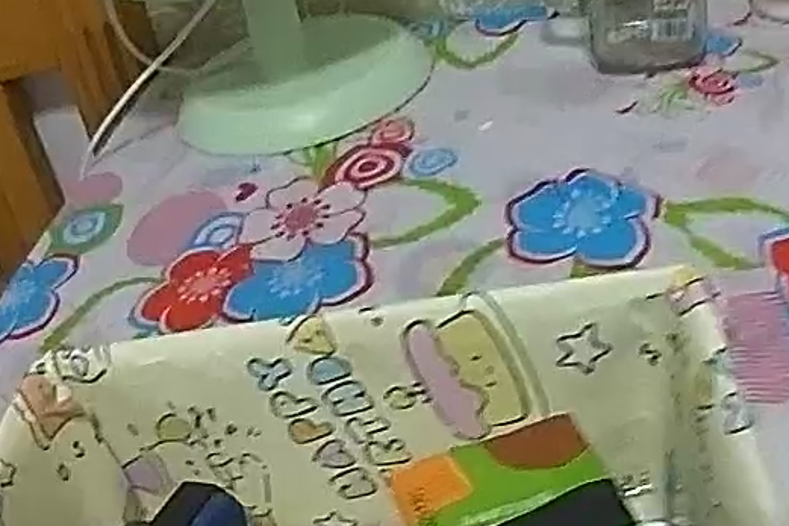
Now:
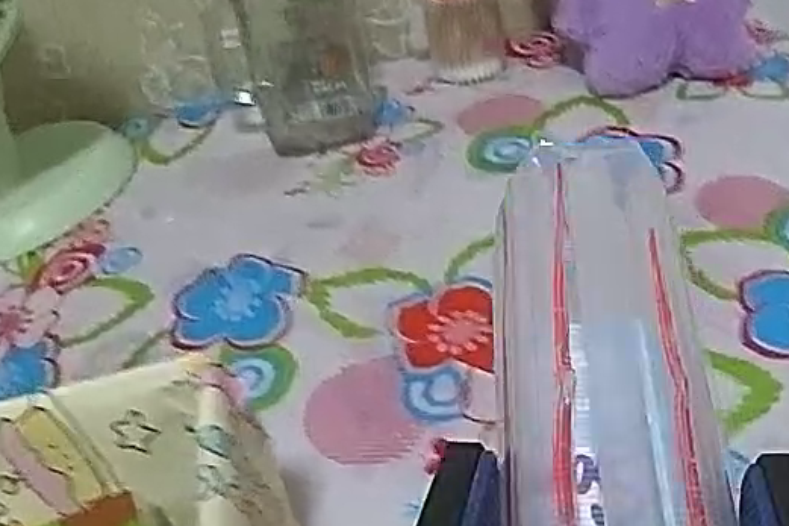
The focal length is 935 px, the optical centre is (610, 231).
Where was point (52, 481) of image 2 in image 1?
[461, 397]
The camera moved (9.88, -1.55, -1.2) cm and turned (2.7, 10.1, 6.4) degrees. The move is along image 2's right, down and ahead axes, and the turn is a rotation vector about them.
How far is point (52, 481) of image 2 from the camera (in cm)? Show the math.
Match in image 1: (461, 397)
Lens distortion: too large to triangulate
Depth by eye ≈ 24.9 cm
